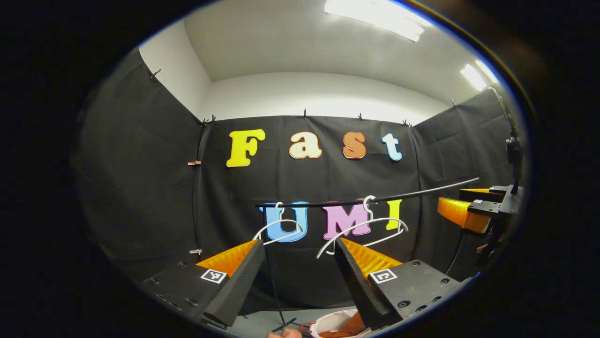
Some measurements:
The front-to-back separation from the spot at pixel x=293, y=205 back to the white wall at x=318, y=96 is 119.8 cm.
The camera is separated from the spot at pixel x=205, y=183 by 91.9 cm.
By my estimate, the spot at pixel x=401, y=258 is 88.8 cm from the camera.
distance from the spot at pixel x=234, y=98 to the white wall at x=318, y=96 is roughly 121.9 cm
Weighing the spot at pixel x=230, y=84 against the spot at pixel x=357, y=140 for camera distance, the nearer is the spot at pixel x=357, y=140.
Taking depth into account, the spot at pixel x=293, y=205 and the spot at pixel x=333, y=183 are 51.8 cm apart.
From the viewpoint of this photo, the spot at pixel x=234, y=98 is 180.2 cm away.
